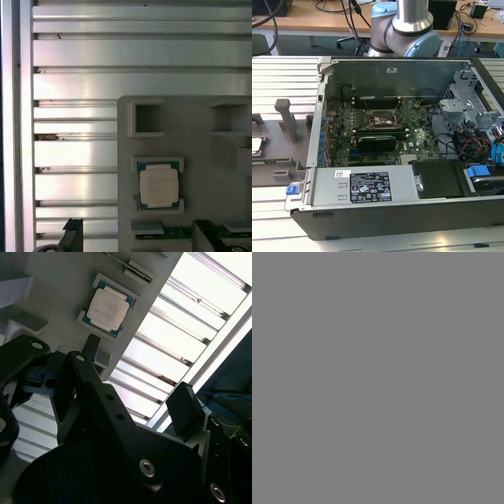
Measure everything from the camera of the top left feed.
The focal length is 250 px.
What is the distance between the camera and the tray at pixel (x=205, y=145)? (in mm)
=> about 293 millimeters
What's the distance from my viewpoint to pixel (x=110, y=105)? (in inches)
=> about 11.6 inches
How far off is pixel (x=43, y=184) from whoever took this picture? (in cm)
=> about 29.3 centimeters
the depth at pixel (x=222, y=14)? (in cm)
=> about 29.9 centimeters
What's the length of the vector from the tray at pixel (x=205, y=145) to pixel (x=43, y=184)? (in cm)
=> about 19.7 centimeters
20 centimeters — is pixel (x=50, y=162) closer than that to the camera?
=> no
